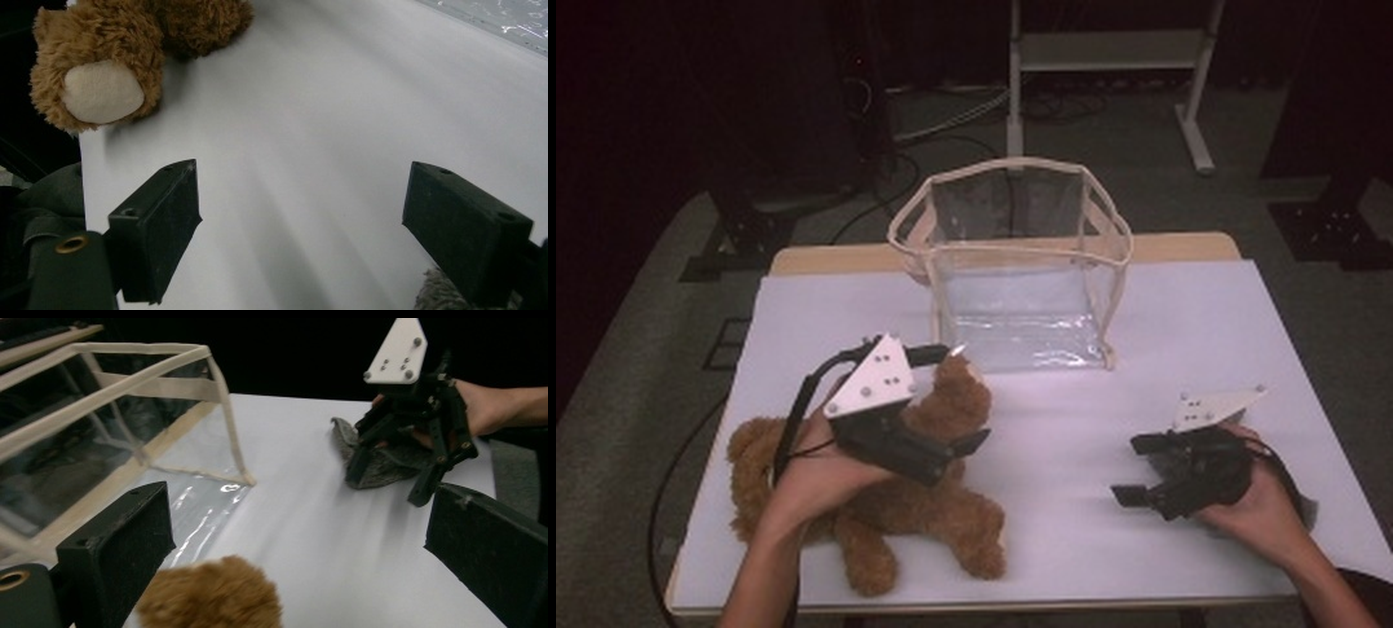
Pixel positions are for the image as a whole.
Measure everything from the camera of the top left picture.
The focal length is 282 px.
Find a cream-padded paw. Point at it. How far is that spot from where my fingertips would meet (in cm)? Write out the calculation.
Where the fingertips would meet: pixel (295, 171), depth ≈ 11.2 cm
Cream-padded paw: pixel (104, 90), depth ≈ 18.1 cm
Forward = object depth - fingertip depth = 18.1 - 11.2 = 6.9 cm
Right of the fingertips ≈ -11.9 cm
Down from the fingertips ≈ -4.8 cm
Distance = sqrt(forward^2 + right^2 + down^2) = sqrt(6.9^2 + (-11.9)^2 + (-4.8)^2) = 14.6 cm
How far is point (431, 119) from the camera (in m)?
0.16
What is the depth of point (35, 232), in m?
0.24
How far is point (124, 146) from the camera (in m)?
0.21
